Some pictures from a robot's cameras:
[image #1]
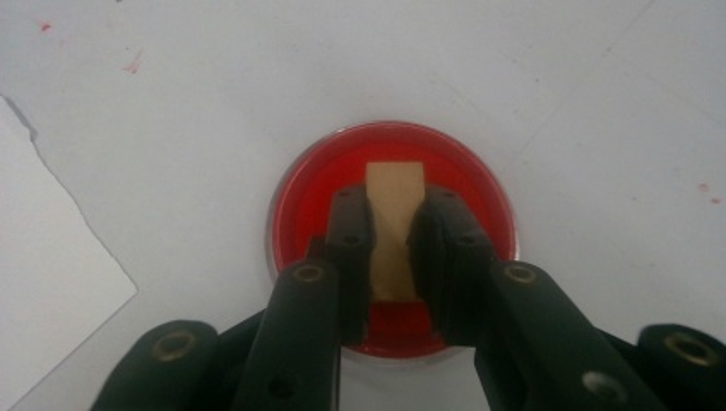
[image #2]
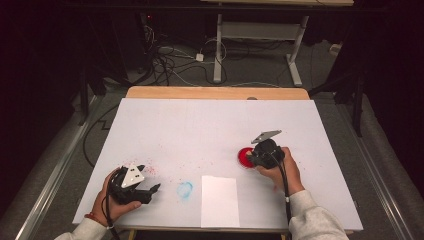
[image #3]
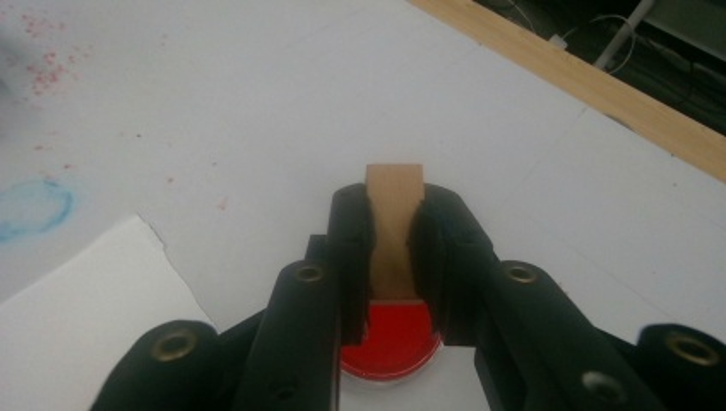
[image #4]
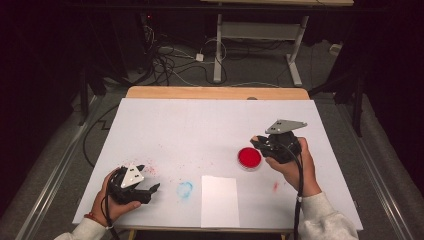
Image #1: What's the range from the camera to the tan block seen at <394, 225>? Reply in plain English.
Depth: 9.3 cm.
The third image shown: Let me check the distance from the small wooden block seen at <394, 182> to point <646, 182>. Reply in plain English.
The distance is about 29.9 cm.
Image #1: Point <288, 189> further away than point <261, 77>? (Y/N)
N
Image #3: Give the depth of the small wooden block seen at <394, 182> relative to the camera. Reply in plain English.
The small wooden block seen at <394, 182> sits about 9.6 cm away.
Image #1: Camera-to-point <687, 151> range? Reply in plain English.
14.7 cm or so.
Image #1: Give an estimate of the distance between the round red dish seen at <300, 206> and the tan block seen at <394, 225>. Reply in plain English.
Just about 3.8 cm.
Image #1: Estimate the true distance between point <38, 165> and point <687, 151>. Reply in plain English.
I get 24.7 cm.
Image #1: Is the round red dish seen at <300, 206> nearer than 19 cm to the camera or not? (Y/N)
Y
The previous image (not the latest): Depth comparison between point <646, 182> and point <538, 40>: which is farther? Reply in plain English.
I think point <538, 40>.
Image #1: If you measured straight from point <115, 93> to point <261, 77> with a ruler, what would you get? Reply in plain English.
It's about 5.7 cm.
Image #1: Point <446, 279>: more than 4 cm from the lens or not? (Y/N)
Y
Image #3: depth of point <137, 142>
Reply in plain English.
Depth: 27.2 cm.
